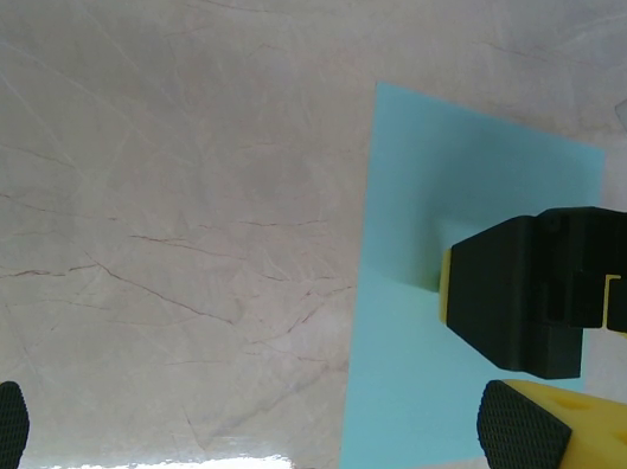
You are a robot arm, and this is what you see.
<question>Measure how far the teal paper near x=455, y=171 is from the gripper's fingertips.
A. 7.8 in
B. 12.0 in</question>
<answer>A</answer>
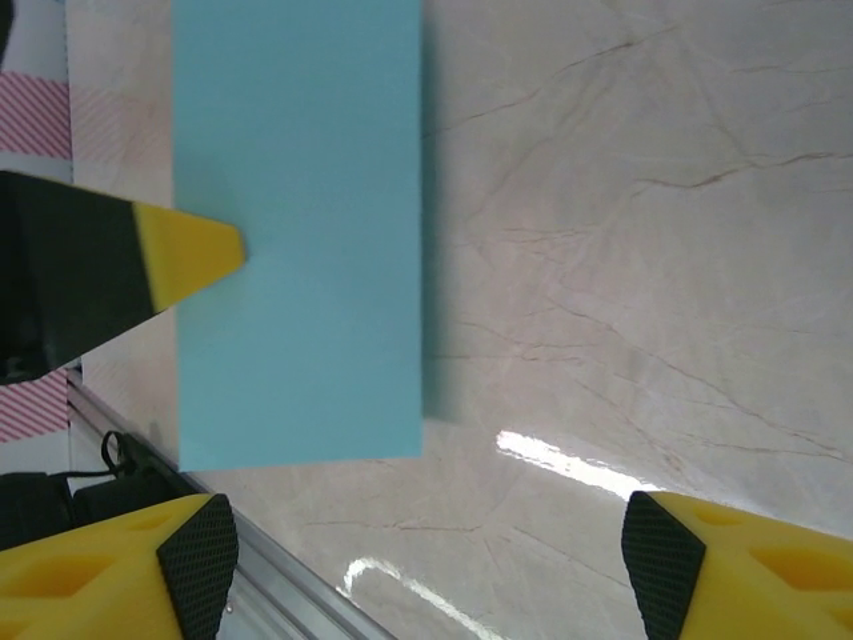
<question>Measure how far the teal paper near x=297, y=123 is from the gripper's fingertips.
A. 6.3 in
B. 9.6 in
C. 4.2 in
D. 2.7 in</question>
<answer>A</answer>
